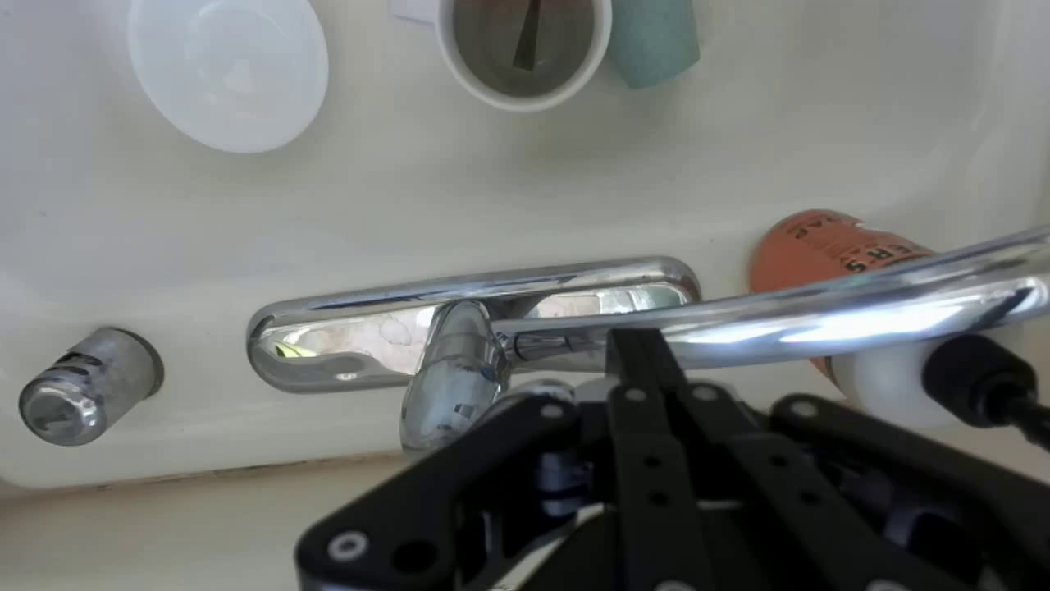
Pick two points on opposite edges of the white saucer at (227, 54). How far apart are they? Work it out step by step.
Actual size ≈ 13.4 cm
Edges: (137, 76), (327, 76)
Size in pixels = 327 − 137 = 190 px
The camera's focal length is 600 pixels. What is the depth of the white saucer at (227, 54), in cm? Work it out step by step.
Distance from the camera = focal length × actual size / size in pixels = 600 × 13.4 / 190 = 42.3 cm
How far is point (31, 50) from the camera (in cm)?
38.2
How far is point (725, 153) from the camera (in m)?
0.476
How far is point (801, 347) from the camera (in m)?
0.211
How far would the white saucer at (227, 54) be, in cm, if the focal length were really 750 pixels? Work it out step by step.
Distance from the camera = focal length × actual size / size in pixels = 750 × 13.4 / 190 = 52.9 cm
